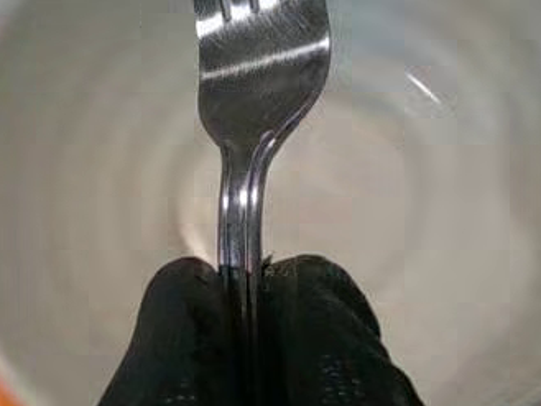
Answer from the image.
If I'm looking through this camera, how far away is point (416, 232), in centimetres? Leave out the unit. 16.9
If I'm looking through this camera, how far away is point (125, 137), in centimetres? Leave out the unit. 18.3
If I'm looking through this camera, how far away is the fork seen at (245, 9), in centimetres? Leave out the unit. 12.0
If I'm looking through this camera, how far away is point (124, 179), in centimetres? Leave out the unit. 18.1
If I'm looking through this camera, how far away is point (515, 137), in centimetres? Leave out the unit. 15.8
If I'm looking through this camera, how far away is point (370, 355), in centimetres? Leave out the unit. 7.3
